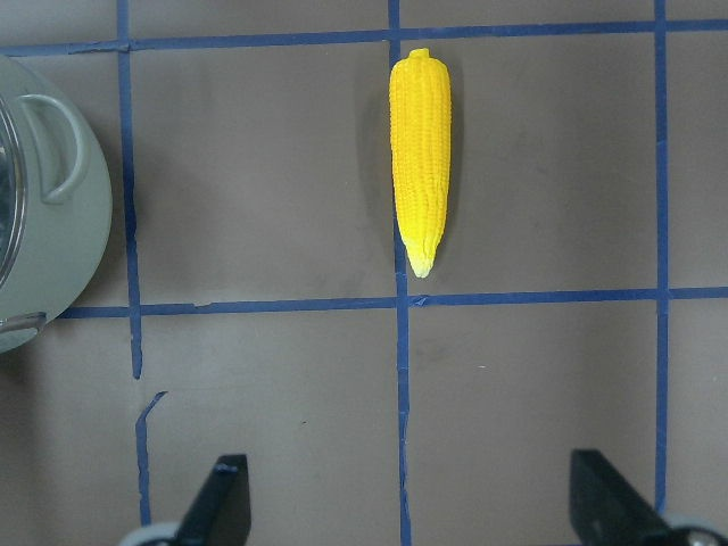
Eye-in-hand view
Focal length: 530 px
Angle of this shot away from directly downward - 3°
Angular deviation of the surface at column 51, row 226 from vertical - 4°
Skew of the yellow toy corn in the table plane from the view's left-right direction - 90°
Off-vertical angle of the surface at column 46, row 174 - 14°
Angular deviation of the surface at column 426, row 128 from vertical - 86°
